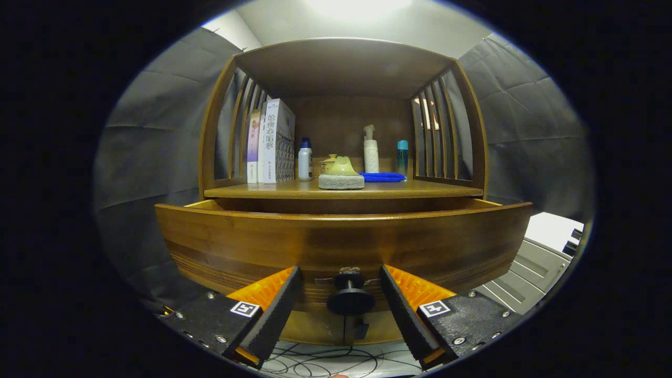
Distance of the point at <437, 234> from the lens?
0.142 meters
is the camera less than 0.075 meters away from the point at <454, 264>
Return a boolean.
false
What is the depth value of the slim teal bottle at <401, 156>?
0.486 meters
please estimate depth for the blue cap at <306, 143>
0.450 meters
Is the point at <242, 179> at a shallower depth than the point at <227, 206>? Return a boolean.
false
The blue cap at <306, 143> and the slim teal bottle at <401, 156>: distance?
0.284 meters
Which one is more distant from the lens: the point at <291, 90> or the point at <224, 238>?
the point at <291, 90>
